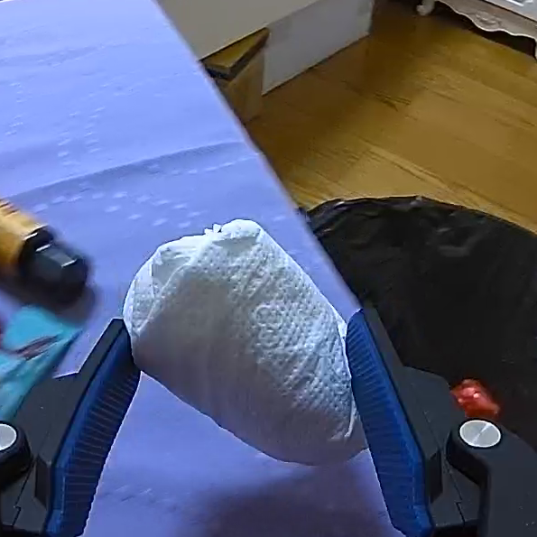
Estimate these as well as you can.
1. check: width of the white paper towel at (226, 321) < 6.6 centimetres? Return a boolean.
true
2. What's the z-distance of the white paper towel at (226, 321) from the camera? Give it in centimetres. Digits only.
10.4
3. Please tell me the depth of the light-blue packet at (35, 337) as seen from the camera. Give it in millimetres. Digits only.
176
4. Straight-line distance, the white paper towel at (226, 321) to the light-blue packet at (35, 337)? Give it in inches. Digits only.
4.0
